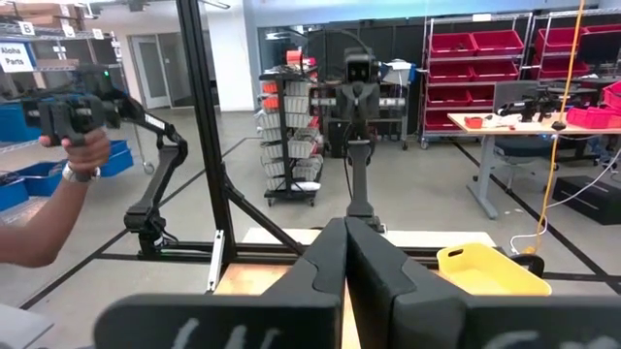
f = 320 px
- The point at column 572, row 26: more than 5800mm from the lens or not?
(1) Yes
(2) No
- (2) No
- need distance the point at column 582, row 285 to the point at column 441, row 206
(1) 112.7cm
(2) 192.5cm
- (1) 112.7cm
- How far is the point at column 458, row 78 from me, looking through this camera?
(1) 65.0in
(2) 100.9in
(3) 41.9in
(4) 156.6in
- (4) 156.6in
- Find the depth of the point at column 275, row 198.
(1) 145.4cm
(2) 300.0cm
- (2) 300.0cm
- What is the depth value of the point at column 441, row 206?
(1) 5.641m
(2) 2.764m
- (2) 2.764m
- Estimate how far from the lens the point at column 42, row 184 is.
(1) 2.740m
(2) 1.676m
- (1) 2.740m
